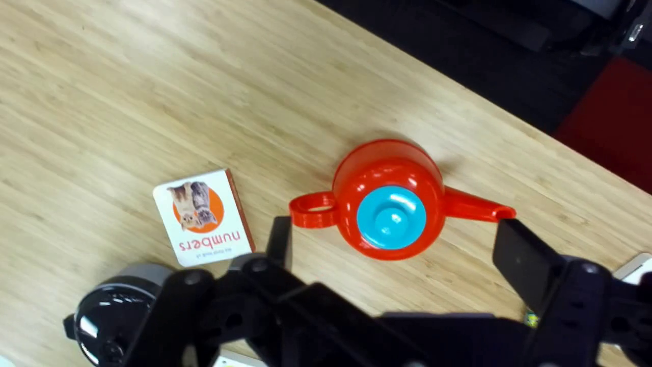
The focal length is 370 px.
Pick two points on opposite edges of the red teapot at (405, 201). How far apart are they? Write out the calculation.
True size ~ 10.8 cm
Endpoints: (381, 259), (426, 153)
Apparent size = sqrt((426 - 381)**2 + (259 - 153)**2) = 115 px
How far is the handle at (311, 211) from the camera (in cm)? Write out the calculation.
True size ~ 4.1 cm
Endpoints: (291, 215), (336, 207)
Apparent size = sqrt((336 - 291)**2 + (215 - 207)**2) = 46 px
Distance from the camera = focal length * true size / apparent size = 370 * 4.1 / 46 = 33.0 cm
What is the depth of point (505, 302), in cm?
41.9
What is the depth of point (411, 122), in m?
0.377
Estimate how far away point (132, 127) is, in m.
0.413
